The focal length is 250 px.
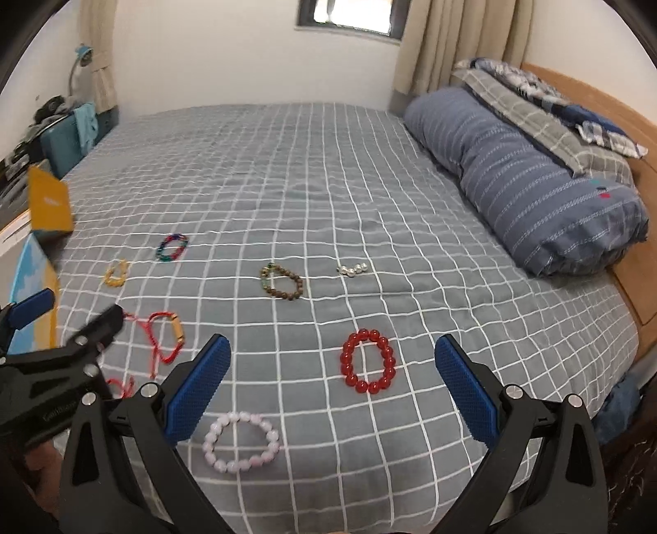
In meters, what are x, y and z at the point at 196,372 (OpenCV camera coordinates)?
(-0.050, 0.038, 0.076)

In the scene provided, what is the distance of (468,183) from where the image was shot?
573 mm

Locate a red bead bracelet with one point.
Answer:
[368, 367]

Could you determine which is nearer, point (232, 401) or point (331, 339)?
point (232, 401)

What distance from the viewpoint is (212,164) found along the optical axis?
59.9cm

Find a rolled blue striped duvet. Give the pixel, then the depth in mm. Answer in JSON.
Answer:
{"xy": [530, 185], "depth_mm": 374}

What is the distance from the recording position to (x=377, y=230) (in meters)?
0.458

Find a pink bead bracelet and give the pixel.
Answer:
(242,442)

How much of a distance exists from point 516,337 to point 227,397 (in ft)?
1.333

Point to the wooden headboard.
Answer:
(596, 103)

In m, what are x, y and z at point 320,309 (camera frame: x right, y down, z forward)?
(-0.019, 0.053, 0.318)

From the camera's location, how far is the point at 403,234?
0.455 meters

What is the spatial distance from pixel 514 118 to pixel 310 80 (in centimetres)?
86.5

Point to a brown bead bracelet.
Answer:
(282, 281)

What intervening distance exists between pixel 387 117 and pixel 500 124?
0.606 m

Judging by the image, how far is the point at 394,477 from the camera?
0.592 ft

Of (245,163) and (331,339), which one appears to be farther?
(245,163)

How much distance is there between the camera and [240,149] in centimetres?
67.9

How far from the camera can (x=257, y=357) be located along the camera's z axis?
0.261 m

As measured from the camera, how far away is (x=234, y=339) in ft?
0.888

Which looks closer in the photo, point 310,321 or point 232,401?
point 232,401

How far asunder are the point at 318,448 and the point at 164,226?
0.443 meters
